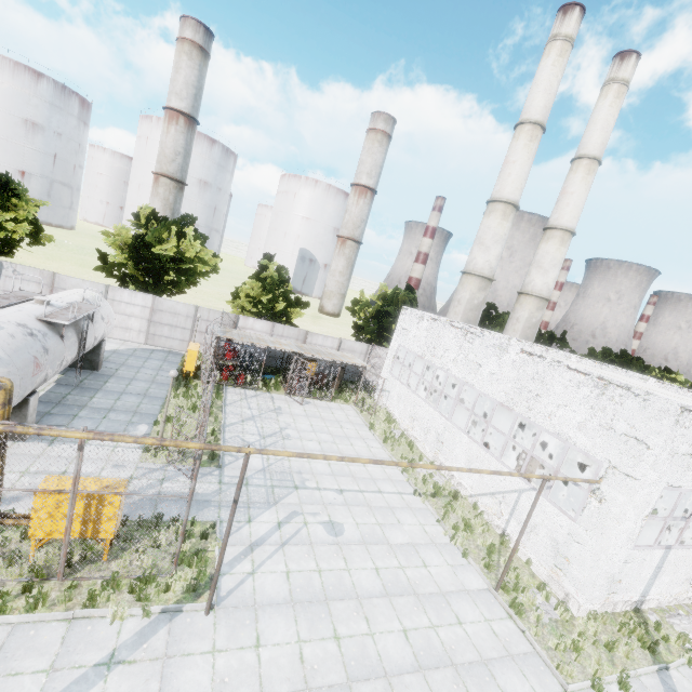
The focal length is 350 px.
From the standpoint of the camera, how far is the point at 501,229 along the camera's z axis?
2877cm

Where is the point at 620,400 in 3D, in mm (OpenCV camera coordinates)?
(9444, 1881, 11922)

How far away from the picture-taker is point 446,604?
1077 centimetres

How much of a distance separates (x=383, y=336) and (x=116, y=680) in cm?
2769

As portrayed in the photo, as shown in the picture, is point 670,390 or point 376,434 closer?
point 376,434

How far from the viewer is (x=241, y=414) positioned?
1920 cm

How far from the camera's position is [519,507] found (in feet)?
47.8

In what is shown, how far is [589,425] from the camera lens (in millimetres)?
12664

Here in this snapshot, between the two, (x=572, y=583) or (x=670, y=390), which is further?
(x=670, y=390)

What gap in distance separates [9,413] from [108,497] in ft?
9.59

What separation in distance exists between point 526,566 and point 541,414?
5.97 m

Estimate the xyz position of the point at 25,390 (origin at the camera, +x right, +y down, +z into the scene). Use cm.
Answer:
(-1071, 150, 1155)

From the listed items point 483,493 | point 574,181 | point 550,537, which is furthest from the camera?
point 574,181

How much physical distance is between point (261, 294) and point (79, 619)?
22888 millimetres

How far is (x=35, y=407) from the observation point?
12.6m

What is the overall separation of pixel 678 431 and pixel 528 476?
4.87 m

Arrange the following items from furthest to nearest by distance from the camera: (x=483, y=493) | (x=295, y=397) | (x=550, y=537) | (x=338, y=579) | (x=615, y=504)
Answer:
(x=295, y=397) > (x=483, y=493) > (x=550, y=537) > (x=615, y=504) > (x=338, y=579)

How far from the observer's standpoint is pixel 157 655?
24.2 feet

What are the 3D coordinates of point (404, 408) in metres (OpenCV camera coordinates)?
(4.09, 4.32, 24.03)

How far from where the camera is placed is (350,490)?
15227mm

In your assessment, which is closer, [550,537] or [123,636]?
[123,636]

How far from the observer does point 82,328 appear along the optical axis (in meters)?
15.2

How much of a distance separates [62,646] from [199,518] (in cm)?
437
